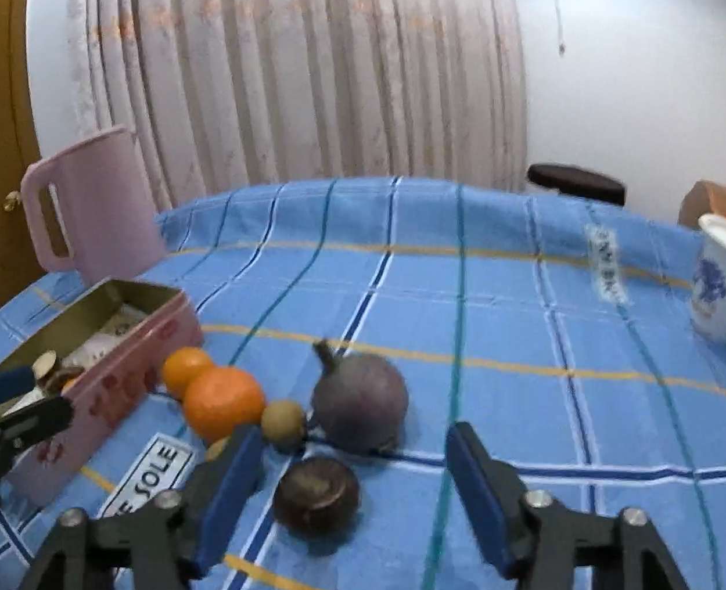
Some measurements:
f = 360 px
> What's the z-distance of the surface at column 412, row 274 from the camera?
33 cm.
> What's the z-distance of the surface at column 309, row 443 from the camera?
18 cm.
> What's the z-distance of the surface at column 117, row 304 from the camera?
32 cm.
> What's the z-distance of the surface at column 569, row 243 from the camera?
31 cm.
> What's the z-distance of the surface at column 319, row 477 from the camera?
13 cm.
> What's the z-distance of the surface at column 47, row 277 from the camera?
42 cm.
